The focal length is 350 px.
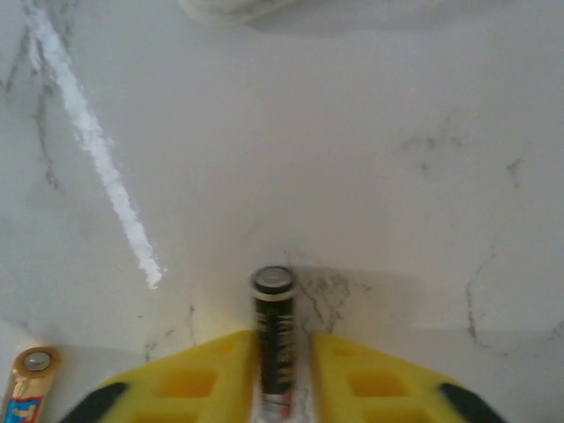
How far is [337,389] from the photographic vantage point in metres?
0.062

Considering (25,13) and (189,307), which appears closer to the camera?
(25,13)

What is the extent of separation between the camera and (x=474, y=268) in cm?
8.3

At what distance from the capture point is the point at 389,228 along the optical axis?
0.079 meters

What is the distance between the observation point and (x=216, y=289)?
0.282ft

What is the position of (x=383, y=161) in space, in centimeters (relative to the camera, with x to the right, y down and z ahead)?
(2.2, -1.1, 7.4)

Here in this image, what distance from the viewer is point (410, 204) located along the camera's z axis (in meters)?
0.077

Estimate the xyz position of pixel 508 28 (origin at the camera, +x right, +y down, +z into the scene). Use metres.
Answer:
(0.042, -0.035, 0.064)

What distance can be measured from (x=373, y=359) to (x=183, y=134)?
0.202 ft

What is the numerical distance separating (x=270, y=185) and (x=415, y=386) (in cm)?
4.8

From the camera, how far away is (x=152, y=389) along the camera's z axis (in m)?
0.062

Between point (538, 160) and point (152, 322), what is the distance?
3.87 inches

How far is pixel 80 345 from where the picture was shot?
3.67 inches

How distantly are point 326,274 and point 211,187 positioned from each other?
34 mm

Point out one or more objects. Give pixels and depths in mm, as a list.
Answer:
- dark battery (272,330): 80 mm
- coppery-orange battery (32,379): 86 mm

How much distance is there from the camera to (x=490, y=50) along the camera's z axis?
2.58 inches
